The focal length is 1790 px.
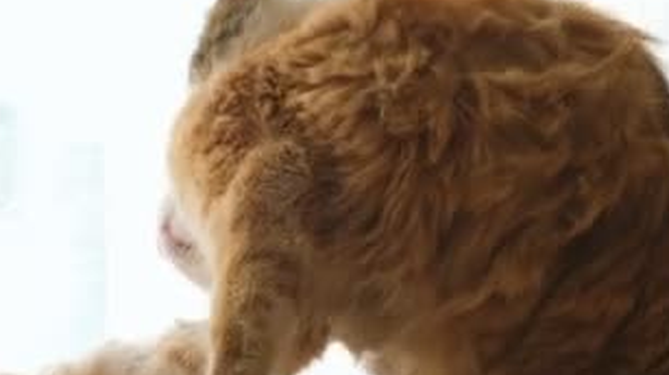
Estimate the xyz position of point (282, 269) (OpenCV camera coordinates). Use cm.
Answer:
(-3, 5, 110)

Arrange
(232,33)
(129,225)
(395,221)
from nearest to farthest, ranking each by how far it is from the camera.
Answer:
(395,221) < (232,33) < (129,225)

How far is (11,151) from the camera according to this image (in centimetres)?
157

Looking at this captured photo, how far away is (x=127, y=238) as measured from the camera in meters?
1.60

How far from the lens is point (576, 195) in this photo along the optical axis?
113cm

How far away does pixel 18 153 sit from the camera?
1.57m

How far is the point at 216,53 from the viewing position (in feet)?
4.38

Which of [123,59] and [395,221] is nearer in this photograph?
[395,221]

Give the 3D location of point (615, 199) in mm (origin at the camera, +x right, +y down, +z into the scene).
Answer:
(177, 7, 1130)

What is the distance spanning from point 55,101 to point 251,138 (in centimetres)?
48

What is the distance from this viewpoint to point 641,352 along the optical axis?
3.67 ft

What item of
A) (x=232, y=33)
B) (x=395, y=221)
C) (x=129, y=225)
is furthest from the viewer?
(x=129, y=225)

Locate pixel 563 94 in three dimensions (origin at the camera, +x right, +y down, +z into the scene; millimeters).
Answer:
(147, -59, 1150)

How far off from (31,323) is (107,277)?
8 centimetres

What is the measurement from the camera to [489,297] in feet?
3.67

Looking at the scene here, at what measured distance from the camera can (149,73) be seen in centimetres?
164

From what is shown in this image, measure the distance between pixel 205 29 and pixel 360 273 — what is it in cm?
32

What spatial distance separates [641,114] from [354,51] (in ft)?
0.63

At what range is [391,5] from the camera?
120cm

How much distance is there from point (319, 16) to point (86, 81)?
438mm

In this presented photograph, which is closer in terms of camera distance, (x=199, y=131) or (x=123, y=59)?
(x=199, y=131)

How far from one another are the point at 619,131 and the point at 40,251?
0.63 m
